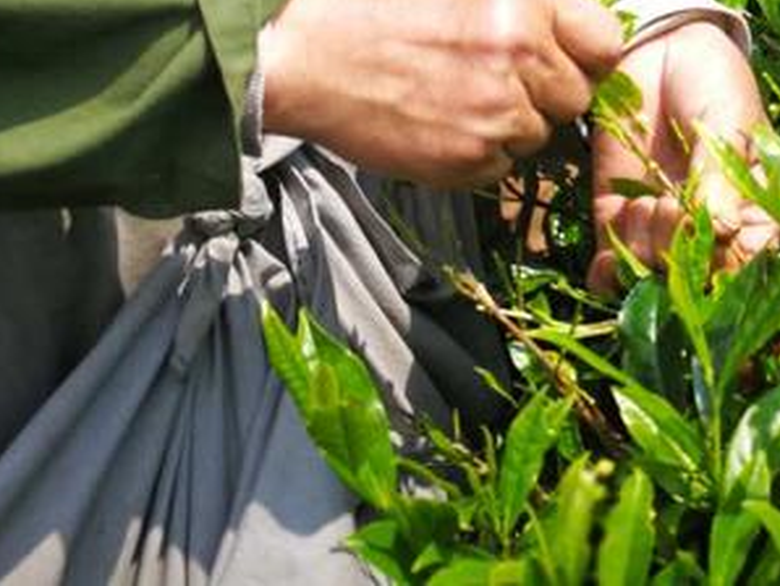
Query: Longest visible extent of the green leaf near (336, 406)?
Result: approximately 2.8 inches
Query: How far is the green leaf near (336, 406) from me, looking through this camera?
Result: approximately 33.4 inches
